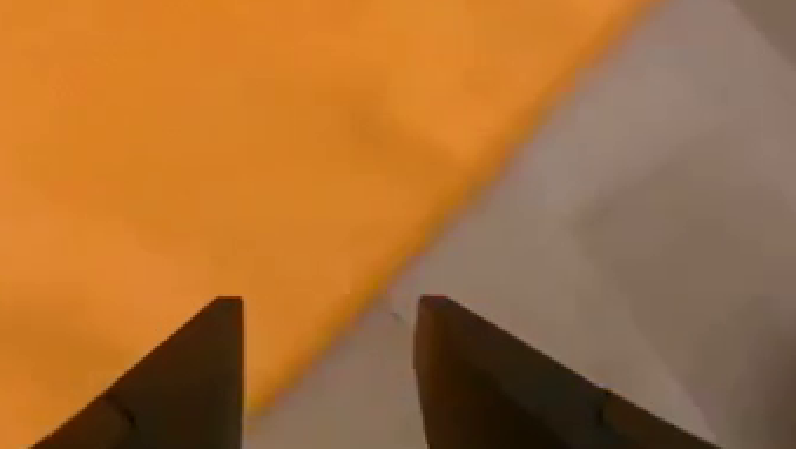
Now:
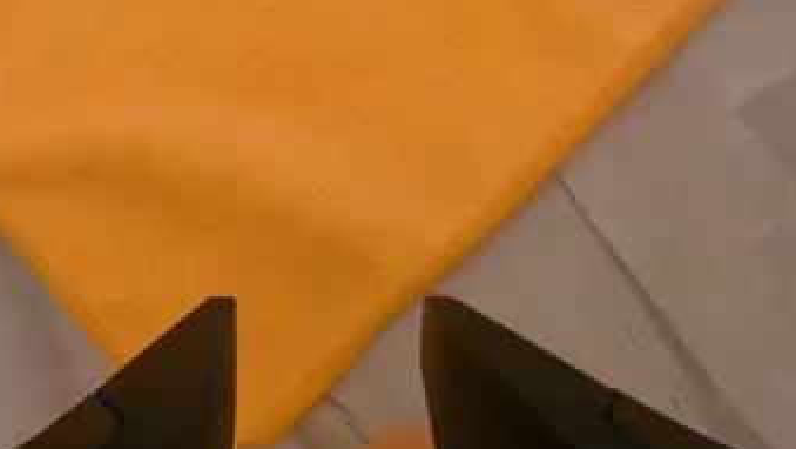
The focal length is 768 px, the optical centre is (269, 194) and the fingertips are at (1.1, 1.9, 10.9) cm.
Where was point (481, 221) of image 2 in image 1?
[302, 349]
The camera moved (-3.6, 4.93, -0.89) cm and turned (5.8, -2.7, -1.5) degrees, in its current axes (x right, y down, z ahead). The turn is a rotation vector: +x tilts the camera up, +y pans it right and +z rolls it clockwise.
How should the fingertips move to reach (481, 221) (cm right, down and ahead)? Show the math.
Match in image 1: (302, 349)
Lens distortion: small
With the camera's turn undone = (302, 349) rotated by (-5.8, 2.7, 1.5) degrees = (335, 434)
Disparity in y = 434 − 221 = 213 px
Pixels from centre = 434 − 194 = 240 px
Depth = (focal length × move down − pixels from centre × move ahead) ÷ disparity = (768 × 4.93 − 240 × (-0.89)) ÷ 213 = (3786.24 − (-213.6)) ÷ 213 = 3999.84 ÷ 213 = 18.8 cm
Right of the camera = (x − centre x) × depth ÷ focal length = (481 − 269) × 18.8 ÷ 768 = 5.2 cm
Down from the camera = (y − centre y) × depth ÷ focal length = (221 − 194) × 18.8 ÷ 768 = 0.7 cm
Offset = (right, down, depth) − fingertips = (5.2, 0.7, 18.8) − (1.1, 1.9, 10.9) = (4.1, -1.2, 7.9) cm
Between the fingers? no
